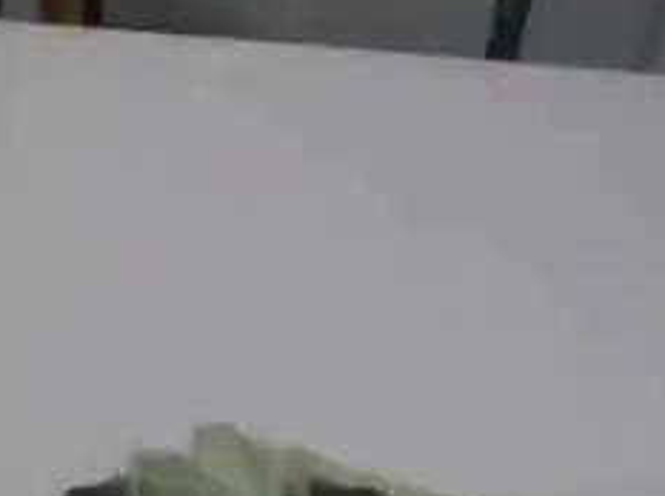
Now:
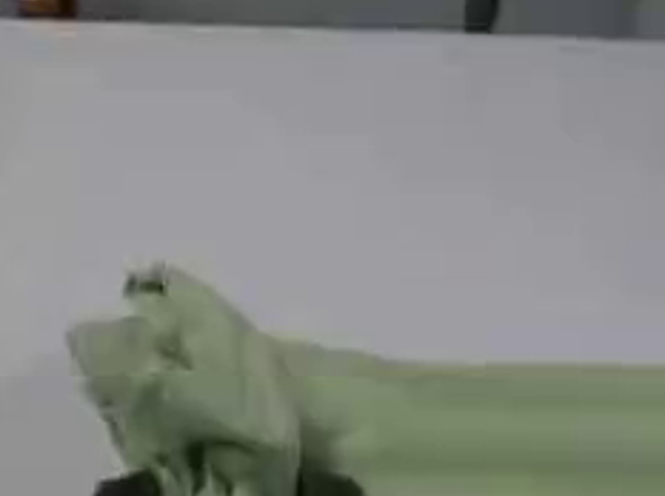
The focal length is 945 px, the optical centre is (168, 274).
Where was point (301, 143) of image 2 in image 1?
[327, 189]
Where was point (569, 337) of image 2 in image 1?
[597, 443]
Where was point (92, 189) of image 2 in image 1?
[110, 238]
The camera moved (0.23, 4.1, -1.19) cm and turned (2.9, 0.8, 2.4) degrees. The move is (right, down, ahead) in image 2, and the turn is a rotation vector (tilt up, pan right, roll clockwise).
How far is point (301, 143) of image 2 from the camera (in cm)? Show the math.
Same point in image 1: (327, 189)
Lens distortion: small
Corrected for the turn = (327, 189) rotated by (-2.9, -0.8, -2.4) degrees = (310, 231)
Parallax in y = 231 − 143 = 88 px
Pixels from centre = 231 − 274 = -43 px
Depth = (focal length × move down − pixels from centre × move ahead) ÷ parallax = (945 × 4.1 − (-43) × (-1.19)) ÷ 88 = (3874.5 − 51.17) ÷ 88 = 3823.33 ÷ 88 = 43.4 cm
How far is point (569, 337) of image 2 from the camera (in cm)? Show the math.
Same point in image 1: (597, 443)
Lens distortion: small
Corrected for the turn = (597, 443) rotated by (-2.9, -0.8, -2.4) degrees = (593, 474)
Parallax in y = 474 − 337 = 137 px
Pixels from centre = 474 − 274 = 200 px
Depth = (focal length × move down − pixels from centre × move ahead) ÷ parallax = (945 × 4.1 − 200 × (-1.19)) ÷ 137 = (3874.5 − (-238)) ÷ 137 = 4112.5 ÷ 137 = 30.0 cm
